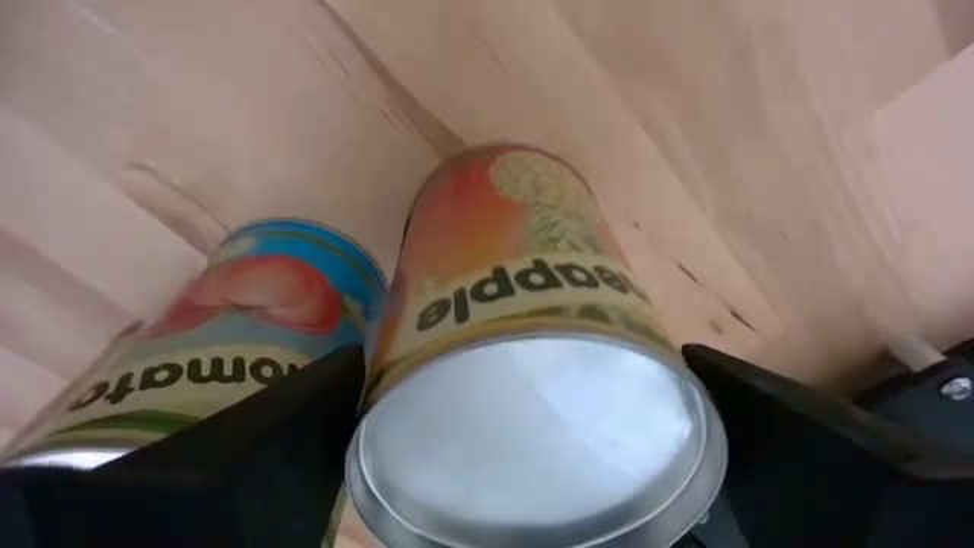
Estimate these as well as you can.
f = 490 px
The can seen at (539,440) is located 2.3 cm from the end effector's fingertips.
